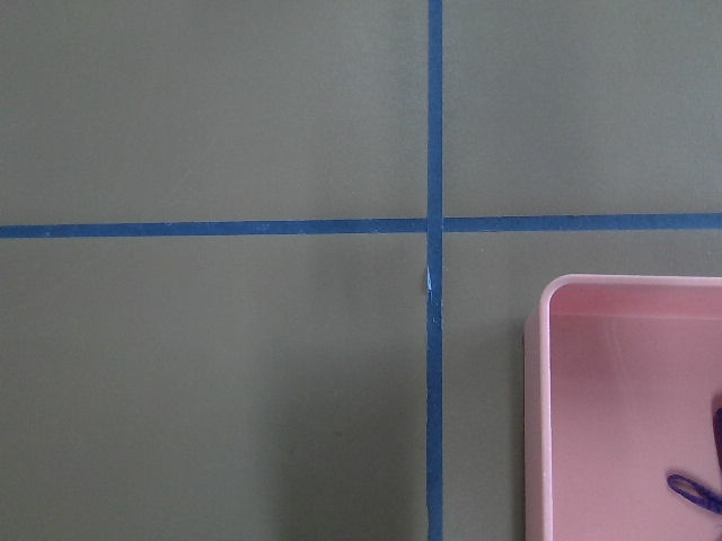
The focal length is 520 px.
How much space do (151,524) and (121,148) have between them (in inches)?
10.55

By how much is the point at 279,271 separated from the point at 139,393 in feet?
0.42

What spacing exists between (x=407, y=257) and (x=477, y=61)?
0.480ft

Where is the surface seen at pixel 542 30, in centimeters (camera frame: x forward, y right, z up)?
(36.0, 12.4, 16.4)

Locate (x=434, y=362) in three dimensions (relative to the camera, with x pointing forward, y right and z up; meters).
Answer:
(0.338, 0.047, -0.061)

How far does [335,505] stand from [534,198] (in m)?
0.24

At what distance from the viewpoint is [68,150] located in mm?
397

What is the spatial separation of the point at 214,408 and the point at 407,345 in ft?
0.45

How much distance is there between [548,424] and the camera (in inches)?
9.24

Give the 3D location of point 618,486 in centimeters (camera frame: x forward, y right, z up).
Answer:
(31.1, 15.3, -13.0)

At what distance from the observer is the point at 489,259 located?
1.125ft

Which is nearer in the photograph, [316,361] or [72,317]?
[316,361]

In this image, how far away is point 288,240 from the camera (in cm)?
36.3

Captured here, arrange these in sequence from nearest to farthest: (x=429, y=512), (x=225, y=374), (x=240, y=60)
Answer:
(x=429, y=512) → (x=225, y=374) → (x=240, y=60)

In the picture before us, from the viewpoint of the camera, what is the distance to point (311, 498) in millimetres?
336

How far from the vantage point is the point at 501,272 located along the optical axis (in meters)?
0.34

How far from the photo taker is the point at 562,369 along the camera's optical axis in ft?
1.06

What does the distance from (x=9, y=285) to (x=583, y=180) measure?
1.367ft

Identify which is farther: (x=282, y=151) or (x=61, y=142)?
(x=61, y=142)

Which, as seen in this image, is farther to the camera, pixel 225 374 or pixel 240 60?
pixel 240 60

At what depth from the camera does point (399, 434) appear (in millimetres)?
335

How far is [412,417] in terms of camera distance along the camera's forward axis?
33.5 centimetres

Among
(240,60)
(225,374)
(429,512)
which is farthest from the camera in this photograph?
(240,60)
